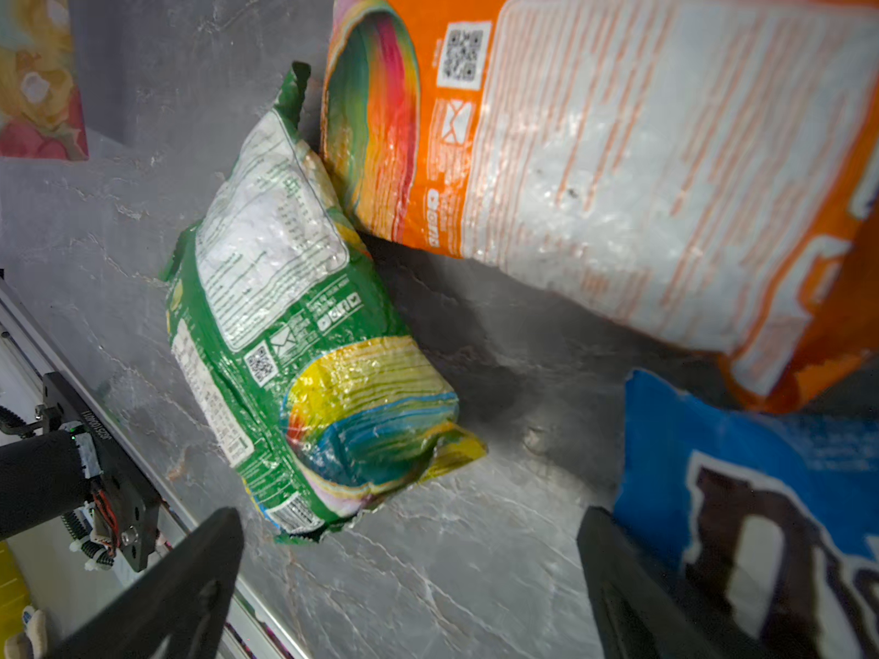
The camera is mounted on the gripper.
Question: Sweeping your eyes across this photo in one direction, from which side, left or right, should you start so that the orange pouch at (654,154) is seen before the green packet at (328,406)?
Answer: right

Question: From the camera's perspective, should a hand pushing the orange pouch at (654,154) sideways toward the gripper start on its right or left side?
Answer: right

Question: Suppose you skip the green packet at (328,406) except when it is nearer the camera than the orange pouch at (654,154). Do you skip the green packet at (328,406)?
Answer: yes

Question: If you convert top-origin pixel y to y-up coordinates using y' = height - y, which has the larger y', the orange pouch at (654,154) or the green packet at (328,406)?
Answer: the orange pouch

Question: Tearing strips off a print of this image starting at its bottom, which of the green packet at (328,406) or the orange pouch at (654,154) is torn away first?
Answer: the green packet

